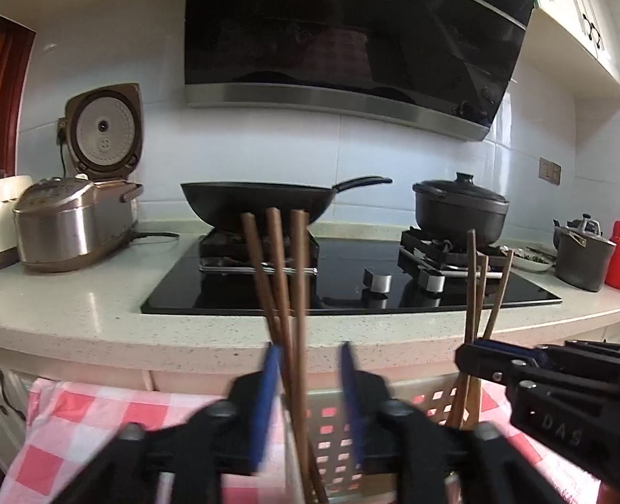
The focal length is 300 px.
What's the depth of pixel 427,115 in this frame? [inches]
about 30.3 inches
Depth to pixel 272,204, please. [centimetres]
about 47.4 centimetres
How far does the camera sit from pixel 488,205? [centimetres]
about 54.3 centimetres
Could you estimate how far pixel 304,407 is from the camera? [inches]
about 6.1 inches
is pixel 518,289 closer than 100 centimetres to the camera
yes
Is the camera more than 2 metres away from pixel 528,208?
no
